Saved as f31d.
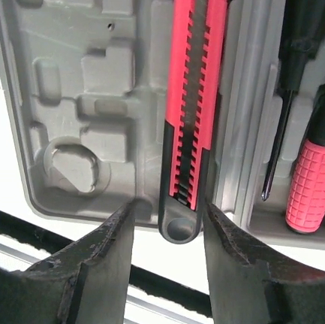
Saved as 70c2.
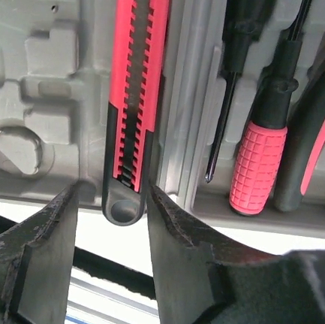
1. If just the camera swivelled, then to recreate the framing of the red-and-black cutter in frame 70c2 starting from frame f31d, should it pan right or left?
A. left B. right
B
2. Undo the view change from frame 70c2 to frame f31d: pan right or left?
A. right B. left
A
